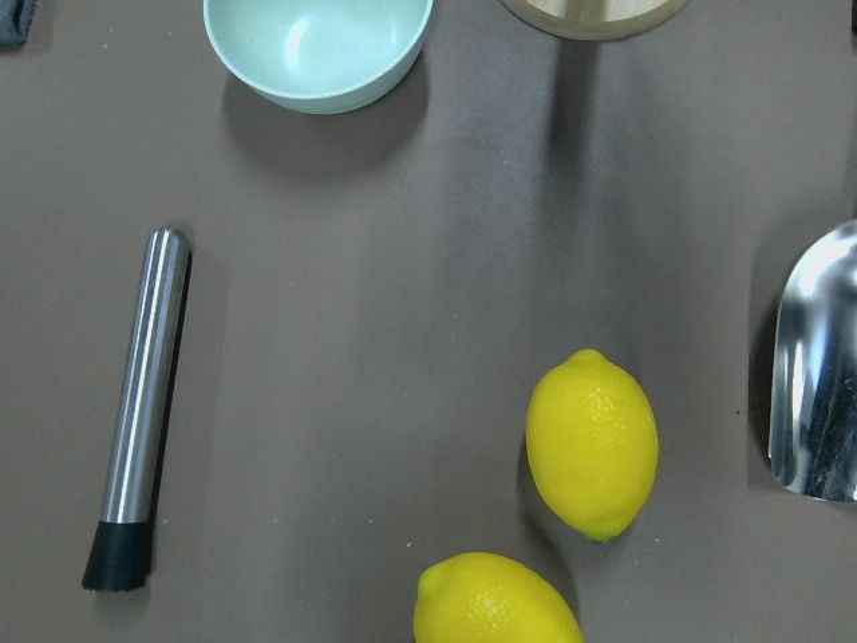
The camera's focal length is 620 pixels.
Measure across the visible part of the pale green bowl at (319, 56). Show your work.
Physical size: about 11.2 cm
Edges: (218, 56), (415, 56)
Size in pixels = 415 - 218 = 197 px
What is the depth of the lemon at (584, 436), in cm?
29.0
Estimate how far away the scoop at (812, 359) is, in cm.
32.9
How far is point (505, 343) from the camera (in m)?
0.36
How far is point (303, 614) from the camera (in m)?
0.34
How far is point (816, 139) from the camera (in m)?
0.37
